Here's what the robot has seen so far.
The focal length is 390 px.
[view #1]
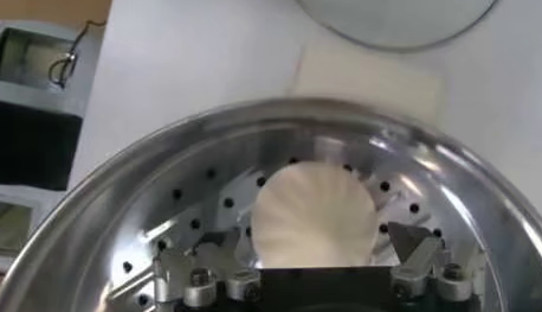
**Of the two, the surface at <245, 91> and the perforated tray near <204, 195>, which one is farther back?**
The surface at <245, 91>.

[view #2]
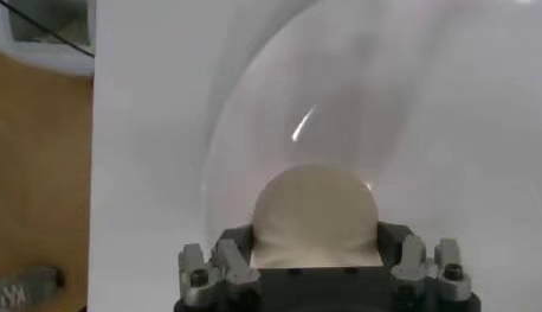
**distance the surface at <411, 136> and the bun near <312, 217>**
About 3.8 in.

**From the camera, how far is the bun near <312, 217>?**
About 9.0 in.

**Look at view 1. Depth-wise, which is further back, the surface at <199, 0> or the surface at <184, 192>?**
The surface at <199, 0>.

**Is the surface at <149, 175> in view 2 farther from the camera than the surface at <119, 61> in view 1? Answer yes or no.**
No.

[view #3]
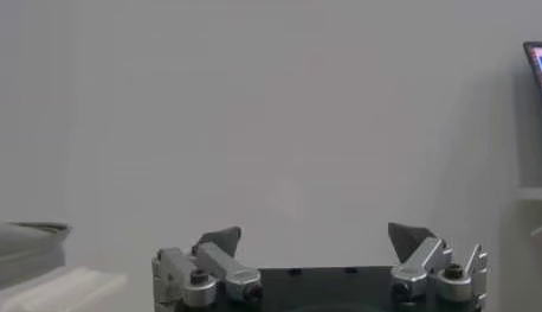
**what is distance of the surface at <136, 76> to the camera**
About 24.7 in.

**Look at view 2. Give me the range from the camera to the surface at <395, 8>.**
About 9.8 in.

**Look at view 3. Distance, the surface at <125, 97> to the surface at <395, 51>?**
About 17.8 in.

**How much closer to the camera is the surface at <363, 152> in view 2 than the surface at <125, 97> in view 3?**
13.9 in.

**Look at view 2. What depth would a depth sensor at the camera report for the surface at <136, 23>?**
About 11.4 in.

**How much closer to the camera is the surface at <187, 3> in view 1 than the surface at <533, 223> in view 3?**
9.1 in.

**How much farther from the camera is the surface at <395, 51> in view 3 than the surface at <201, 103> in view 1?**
9.8 in.

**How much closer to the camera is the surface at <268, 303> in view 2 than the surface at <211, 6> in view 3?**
19.4 in.

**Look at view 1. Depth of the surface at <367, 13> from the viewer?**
About 16.1 in.

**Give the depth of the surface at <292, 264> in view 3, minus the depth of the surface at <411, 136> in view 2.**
14.4 in.

